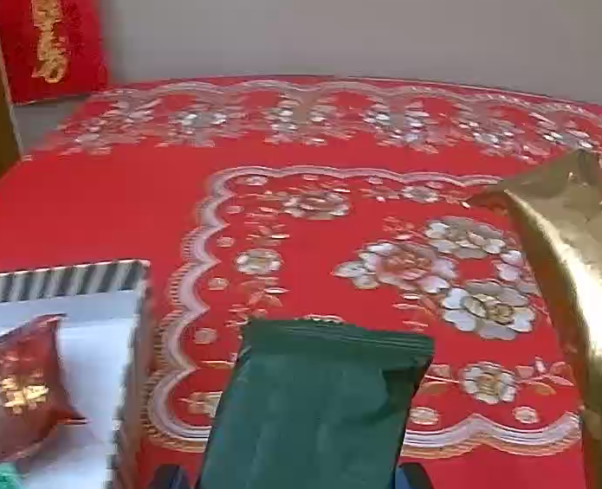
**Could you estimate how far the surface at <215, 313> is from the camera?**
11.3in.

**Could you estimate how far the surface at <99, 430> is from the camera?**
8.5in.

**Could you estimate how far the surface at <147, 149> is from the camera?**
19.3in.

**Could you estimate how far the surface at <2, 256> is from the camera?**
13.4in.

**Could you estimate how far the surface at <588, 342> is from the camera?**
4.2in.

**Could you estimate how far the surface at <25, 359> is from the camera?**
8.6in.

**Work out how far the surface at <588, 342> is from the surface at <233, 120>.**
19.2in.

**Compute the depth of the surface at <233, 120> in camera coordinates.**
21.6in.

